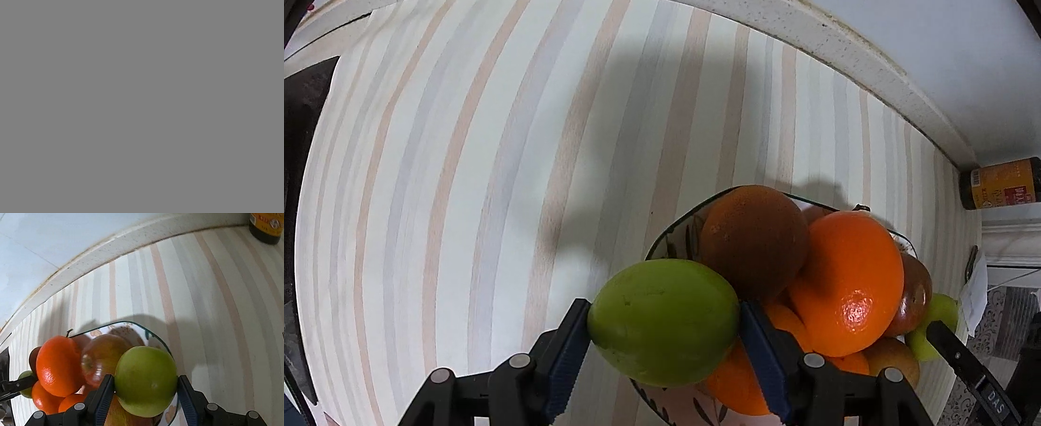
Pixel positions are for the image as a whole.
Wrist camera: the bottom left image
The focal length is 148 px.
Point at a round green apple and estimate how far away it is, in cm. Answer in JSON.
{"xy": [146, 381], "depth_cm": 9.7}
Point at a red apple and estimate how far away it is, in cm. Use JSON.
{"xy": [103, 359], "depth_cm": 13.7}
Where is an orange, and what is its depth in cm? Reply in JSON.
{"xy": [58, 367], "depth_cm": 15.7}
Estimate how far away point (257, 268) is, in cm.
15.1
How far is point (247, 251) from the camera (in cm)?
15.9
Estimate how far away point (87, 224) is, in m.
0.174
